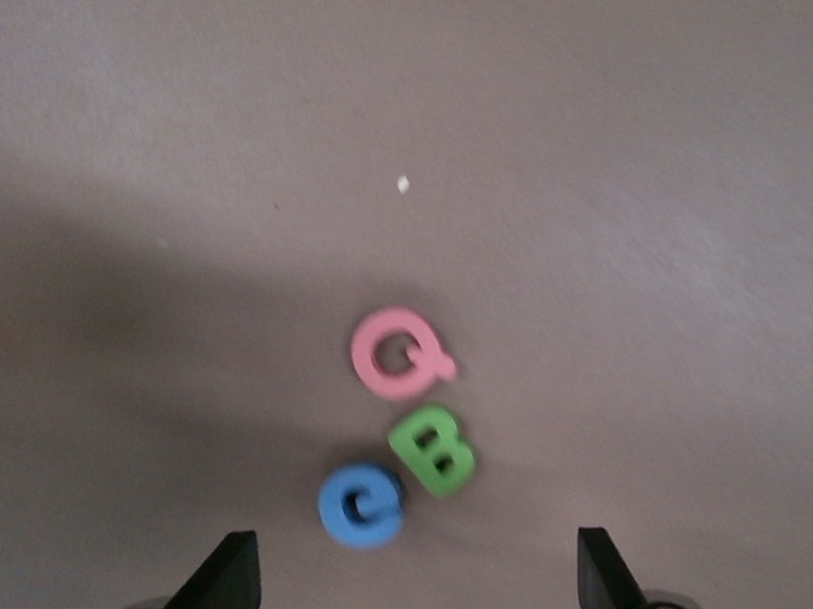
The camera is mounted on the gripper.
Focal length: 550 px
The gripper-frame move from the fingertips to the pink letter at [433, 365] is 3 mm to the right, 46 mm up and 44 mm forward.
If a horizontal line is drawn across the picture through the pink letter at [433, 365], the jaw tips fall below it.
